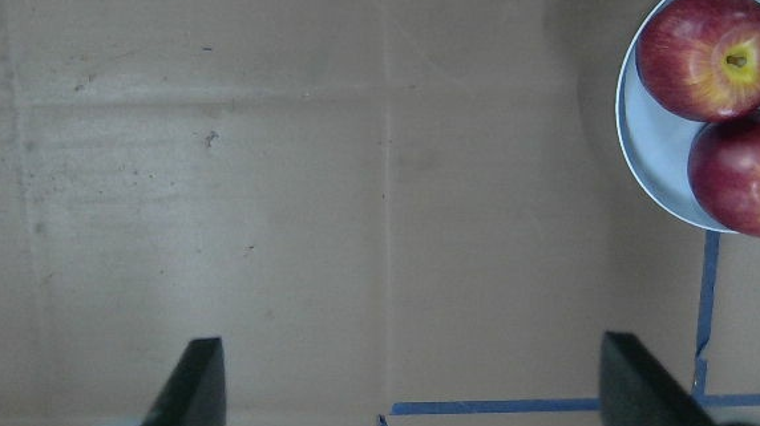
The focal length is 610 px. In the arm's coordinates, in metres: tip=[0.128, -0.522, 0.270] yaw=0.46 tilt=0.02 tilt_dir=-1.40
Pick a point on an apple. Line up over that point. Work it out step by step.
Apple: at (710, 53)
Spot straight below the gripper: (383, 170)
Error right in the picture ~ 0.182 m
Error up in the picture ~ 0.075 m
Picture right, in the arm's axes = (cos(yaw), sin(yaw)) = (cos(0.46), sin(0.46)) = (0.896, 0.444)
Picture up, in the arm's axes = (-sin(yaw), cos(yaw)) = (-0.444, 0.896)
Move = error right * picture right + error up * picture up = 0.182 * (0.896, 0.444) + 0.075 * (-0.444, 0.896) = (0.130, 0.148) m
New position = tip + move = (0.128, -0.522) + (0.130, 0.148) = (0.258, -0.374) m
Length of the move = sqrt(0.130**2 + 0.148**2) = 0.197 m
Lined up to begin with (within 0.02 m)? 0.197 >= 0.02, so no
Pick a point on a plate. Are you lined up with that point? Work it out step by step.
Plate: at (657, 137)
Spot straight below the gripper: (383, 170)
Error right in the picture ~ 0.183 m
Error up in the picture ~ 0.020 m
Picture right, in the arm's axes = (cos(yaw), sin(yaw)) = (cos(0.46), sin(0.46)) = (0.896, 0.444)
Picture up, in the arm's axes = (-sin(yaw), cos(yaw)) = (-0.444, 0.896)
Move = error right * picture right + error up * picture up = 0.183 * (0.896, 0.444) + 0.020 * (-0.444, 0.896) = (0.155, 0.099) m
New position = tip + move = (0.128, -0.522) + (0.155, 0.099) = (0.283, -0.423) m
Length of the move = sqrt(0.155**2 + 0.099**2) = 0.184 m
Lined up (within 0.02 m)? 0.184 >= 0.02, so no
